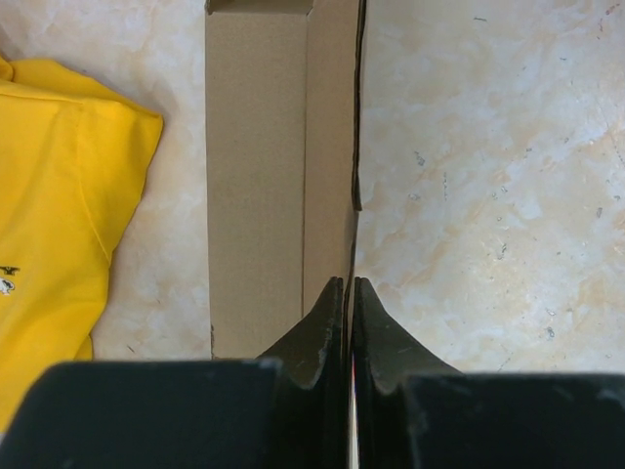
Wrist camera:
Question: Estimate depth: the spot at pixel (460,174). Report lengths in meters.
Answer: That's 0.267 meters.

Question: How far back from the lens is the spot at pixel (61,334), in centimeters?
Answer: Somewhere near 35.9 centimeters.

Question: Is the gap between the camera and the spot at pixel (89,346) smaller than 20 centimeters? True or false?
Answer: false

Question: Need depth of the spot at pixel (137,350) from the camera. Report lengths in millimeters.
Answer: About 375 millimeters from the camera.

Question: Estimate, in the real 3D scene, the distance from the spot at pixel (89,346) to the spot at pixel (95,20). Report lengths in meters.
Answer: That's roughly 0.265 meters.

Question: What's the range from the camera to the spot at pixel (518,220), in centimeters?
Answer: The spot at pixel (518,220) sits about 26.1 centimeters away.

